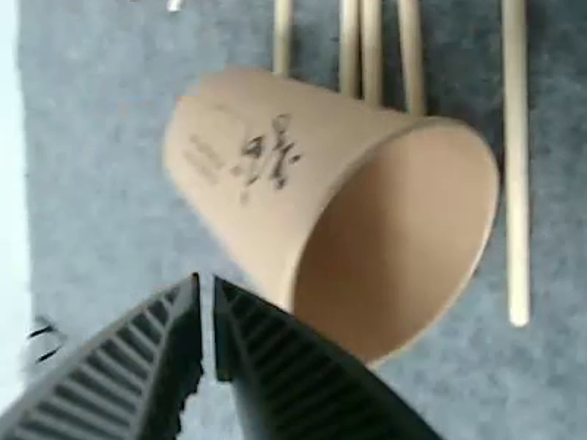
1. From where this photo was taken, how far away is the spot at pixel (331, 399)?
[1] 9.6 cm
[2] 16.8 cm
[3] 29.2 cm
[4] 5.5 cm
[1]
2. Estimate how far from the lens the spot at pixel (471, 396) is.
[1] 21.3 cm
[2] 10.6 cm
[1]
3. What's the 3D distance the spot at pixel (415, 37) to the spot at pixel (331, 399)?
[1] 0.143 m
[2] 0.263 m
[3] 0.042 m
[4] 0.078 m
[1]
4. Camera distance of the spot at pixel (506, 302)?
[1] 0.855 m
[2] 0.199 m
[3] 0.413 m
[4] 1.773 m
[2]
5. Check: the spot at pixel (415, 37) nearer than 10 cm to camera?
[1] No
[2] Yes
[1]
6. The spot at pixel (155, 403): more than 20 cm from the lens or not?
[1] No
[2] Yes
[1]
